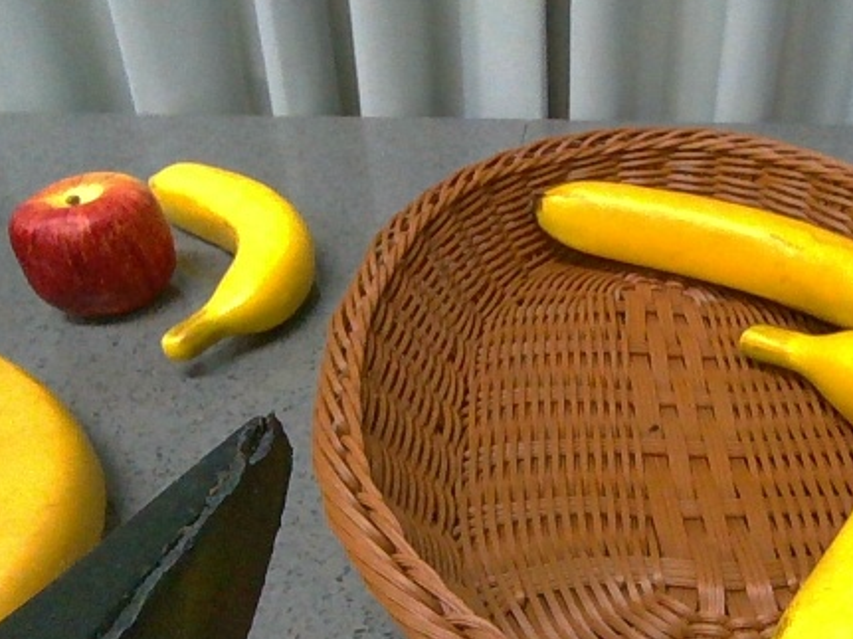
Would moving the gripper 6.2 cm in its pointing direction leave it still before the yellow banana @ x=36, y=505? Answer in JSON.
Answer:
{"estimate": true}
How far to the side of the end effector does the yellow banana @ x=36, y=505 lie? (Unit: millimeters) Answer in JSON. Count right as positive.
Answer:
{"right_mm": -160}
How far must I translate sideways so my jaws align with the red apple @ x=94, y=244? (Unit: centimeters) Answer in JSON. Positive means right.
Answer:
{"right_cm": -20.6}
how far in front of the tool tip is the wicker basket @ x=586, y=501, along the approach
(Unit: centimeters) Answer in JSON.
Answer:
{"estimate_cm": 11.8}
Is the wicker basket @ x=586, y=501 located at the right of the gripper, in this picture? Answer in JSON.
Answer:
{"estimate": true}
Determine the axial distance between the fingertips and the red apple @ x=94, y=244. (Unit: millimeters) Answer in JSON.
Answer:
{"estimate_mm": 240}
